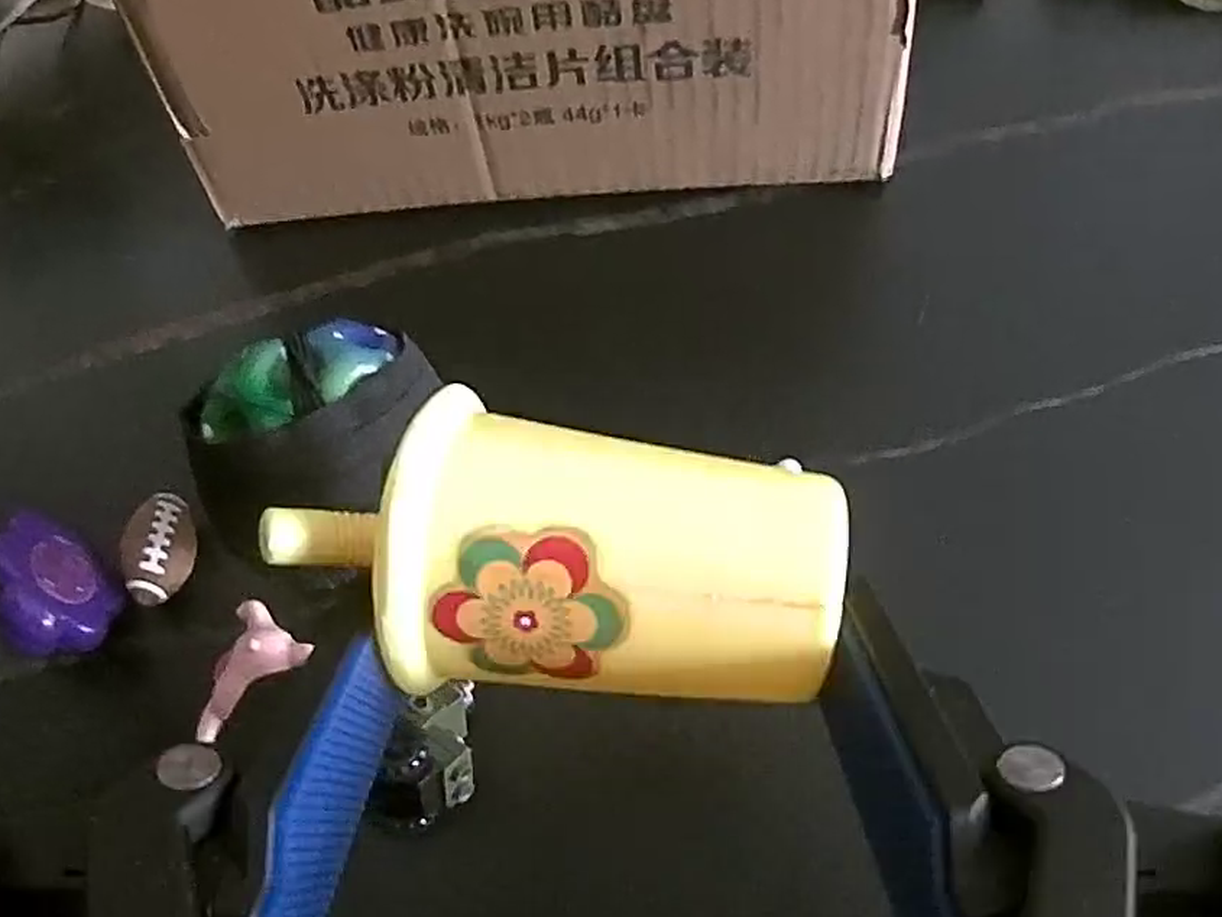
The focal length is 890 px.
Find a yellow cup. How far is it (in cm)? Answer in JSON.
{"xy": [527, 551], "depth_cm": 10.0}
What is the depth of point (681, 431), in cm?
22.6
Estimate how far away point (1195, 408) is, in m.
0.209
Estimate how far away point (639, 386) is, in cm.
23.7
